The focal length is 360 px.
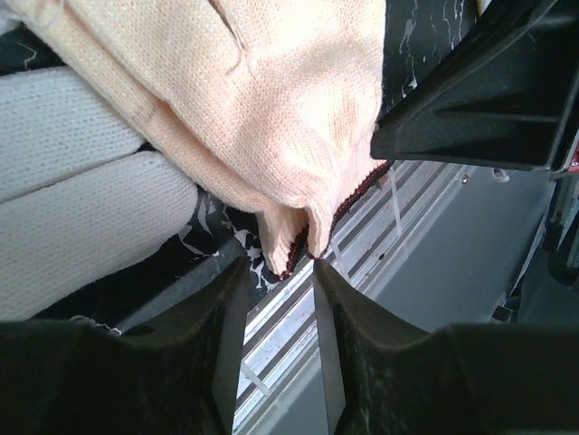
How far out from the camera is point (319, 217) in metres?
0.14

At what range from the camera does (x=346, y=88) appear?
143 millimetres

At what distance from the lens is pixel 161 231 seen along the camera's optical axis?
120mm

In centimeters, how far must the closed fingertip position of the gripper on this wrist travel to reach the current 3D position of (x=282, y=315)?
7.3

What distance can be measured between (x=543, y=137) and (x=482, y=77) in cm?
3.9

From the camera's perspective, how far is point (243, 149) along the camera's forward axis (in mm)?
120

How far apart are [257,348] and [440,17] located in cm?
24.2

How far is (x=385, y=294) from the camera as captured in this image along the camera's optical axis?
0.30 metres

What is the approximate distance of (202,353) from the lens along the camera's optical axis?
0.213 feet

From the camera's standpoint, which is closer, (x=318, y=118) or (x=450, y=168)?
(x=318, y=118)

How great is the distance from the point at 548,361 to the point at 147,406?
0.153 ft

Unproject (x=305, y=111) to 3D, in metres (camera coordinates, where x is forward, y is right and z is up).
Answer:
(0.127, 0.008, 0.039)

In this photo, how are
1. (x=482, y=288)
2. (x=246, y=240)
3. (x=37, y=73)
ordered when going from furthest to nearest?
(x=482, y=288), (x=246, y=240), (x=37, y=73)

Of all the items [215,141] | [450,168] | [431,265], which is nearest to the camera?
[215,141]

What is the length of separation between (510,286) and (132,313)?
799 mm

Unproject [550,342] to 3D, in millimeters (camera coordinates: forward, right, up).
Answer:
(33, 25, -11)

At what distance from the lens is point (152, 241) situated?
119mm

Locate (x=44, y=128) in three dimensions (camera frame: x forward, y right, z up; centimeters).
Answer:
(9.6, -6.5, 2.5)

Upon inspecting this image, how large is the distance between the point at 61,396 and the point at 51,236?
8.2 centimetres

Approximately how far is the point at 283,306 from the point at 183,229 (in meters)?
0.09

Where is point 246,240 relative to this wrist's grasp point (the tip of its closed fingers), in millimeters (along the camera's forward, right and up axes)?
(22, -17, 9)

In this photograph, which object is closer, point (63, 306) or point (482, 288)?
point (63, 306)

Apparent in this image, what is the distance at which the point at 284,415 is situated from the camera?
241 mm

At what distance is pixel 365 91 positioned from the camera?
0.15m

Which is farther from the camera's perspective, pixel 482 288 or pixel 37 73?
pixel 482 288

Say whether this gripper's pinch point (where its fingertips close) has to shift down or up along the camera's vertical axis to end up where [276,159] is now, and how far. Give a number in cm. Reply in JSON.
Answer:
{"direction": "up", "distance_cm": 4.0}

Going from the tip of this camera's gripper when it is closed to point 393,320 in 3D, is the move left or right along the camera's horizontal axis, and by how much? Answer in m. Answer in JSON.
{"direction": "right", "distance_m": 0.026}
